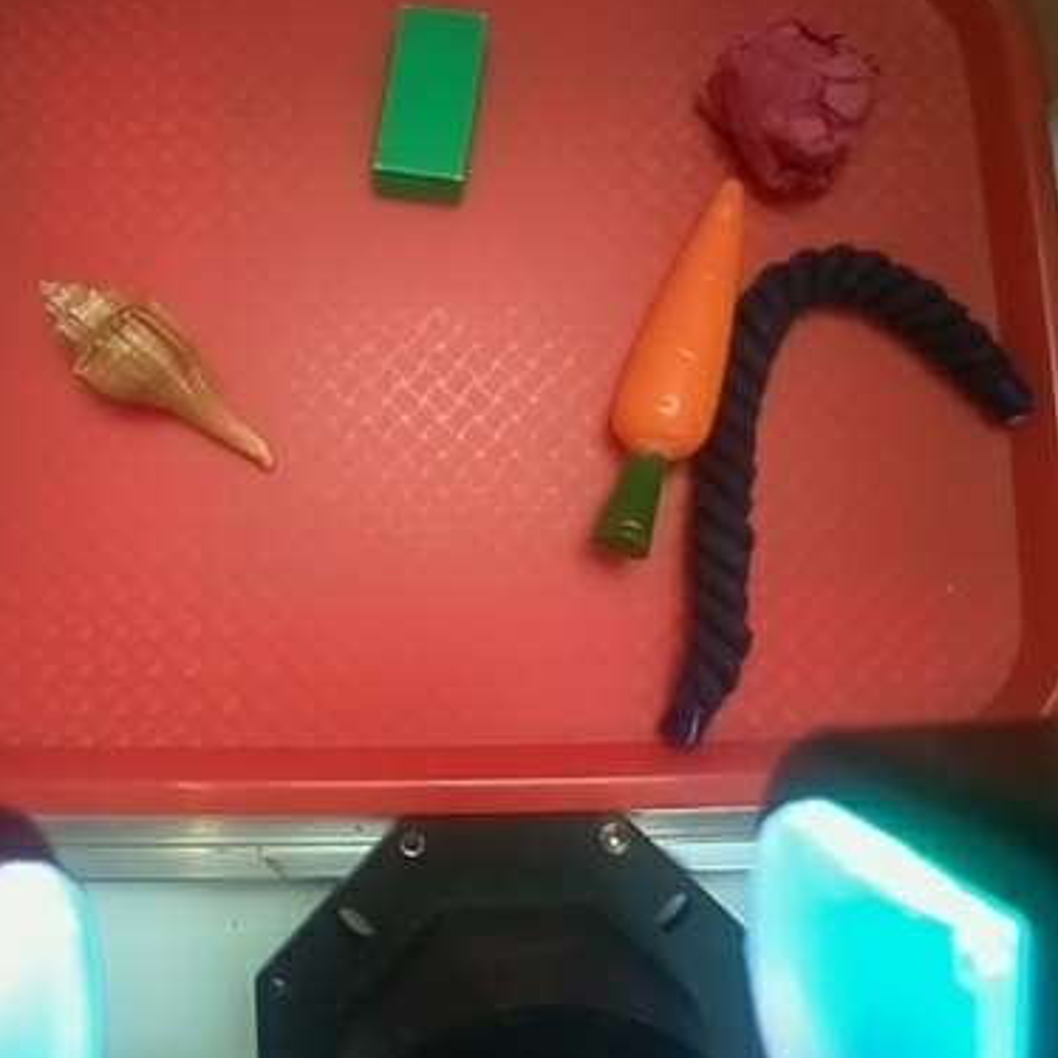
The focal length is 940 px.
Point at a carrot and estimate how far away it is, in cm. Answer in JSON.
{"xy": [677, 346], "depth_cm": 28.1}
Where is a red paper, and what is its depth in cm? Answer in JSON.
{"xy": [790, 108], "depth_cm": 27.4}
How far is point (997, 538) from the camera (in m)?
0.298
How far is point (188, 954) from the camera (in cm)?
28.5
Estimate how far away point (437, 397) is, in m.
0.298
